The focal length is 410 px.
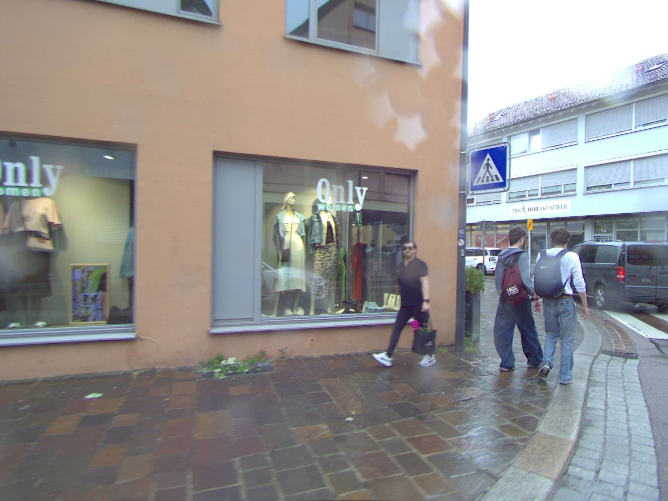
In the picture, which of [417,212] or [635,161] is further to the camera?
[635,161]

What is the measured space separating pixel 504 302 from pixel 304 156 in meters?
3.30

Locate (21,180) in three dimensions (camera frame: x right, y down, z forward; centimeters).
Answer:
(-354, -76, 483)

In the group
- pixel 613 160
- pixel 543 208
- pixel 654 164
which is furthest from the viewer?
pixel 543 208

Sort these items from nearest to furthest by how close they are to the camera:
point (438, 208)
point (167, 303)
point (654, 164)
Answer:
point (167, 303)
point (438, 208)
point (654, 164)

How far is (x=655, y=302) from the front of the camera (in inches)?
395

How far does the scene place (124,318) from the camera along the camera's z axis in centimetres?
512

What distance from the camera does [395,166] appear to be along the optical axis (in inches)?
249

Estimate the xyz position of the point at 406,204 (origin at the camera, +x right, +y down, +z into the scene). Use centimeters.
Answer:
(116, -69, 644)

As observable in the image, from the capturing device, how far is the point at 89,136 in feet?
16.3

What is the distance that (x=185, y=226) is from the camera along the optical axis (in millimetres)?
5228

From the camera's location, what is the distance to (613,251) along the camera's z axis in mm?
10532

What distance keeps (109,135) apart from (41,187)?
0.92 m

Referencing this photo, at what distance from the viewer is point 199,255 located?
527 cm

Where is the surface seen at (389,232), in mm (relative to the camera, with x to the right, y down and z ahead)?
(966, -304, 7083)

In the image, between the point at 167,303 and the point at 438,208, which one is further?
the point at 438,208

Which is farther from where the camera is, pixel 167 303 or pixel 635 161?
pixel 635 161

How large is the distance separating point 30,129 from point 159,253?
187 cm

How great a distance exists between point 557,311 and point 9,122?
6.45m

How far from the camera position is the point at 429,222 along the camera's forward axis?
6.33 metres

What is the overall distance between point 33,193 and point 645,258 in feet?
41.4

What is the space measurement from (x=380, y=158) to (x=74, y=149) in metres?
4.09

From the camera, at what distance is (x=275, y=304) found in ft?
20.7
